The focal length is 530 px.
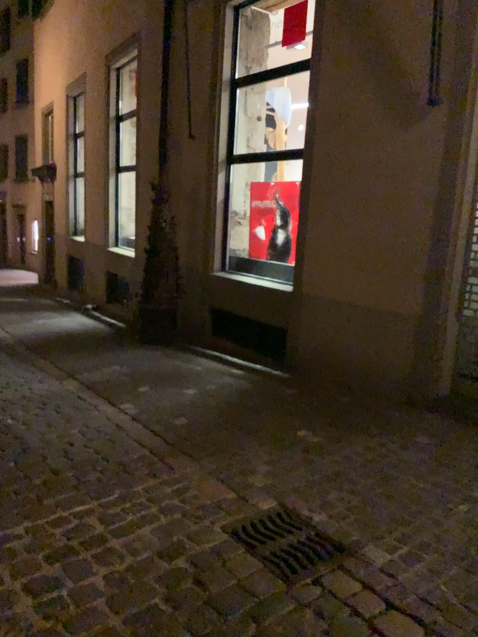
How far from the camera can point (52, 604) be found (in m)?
2.00

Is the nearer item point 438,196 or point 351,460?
point 351,460

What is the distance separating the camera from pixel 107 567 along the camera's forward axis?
7.34 ft

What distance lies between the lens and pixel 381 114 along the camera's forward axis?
4340 millimetres

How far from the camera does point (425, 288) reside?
413cm

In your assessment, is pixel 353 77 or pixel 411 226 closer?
pixel 411 226

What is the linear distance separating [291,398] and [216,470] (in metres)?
1.43

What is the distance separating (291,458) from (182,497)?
2.64ft

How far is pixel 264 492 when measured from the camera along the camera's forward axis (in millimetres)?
2924

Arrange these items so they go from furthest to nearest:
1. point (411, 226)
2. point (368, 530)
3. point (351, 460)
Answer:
point (411, 226) > point (351, 460) > point (368, 530)

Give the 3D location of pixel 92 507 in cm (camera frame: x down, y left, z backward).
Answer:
(99, 74, -269)

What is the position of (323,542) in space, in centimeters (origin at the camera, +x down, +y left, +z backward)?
(108, -40, -249)

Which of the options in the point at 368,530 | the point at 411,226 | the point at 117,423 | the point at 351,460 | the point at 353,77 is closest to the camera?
the point at 368,530

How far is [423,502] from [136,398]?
98.2 inches

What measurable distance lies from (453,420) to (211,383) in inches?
82.3

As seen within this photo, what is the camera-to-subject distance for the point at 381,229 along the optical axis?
4.43 meters

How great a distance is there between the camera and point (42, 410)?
4.03m

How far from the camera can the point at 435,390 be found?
162 inches

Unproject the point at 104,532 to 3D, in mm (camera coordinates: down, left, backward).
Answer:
(1031, 622, -2480)

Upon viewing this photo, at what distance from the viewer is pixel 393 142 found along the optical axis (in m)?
4.27

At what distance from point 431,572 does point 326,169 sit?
3.57 metres

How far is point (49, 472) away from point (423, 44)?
395 cm

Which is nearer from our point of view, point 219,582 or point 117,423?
point 219,582
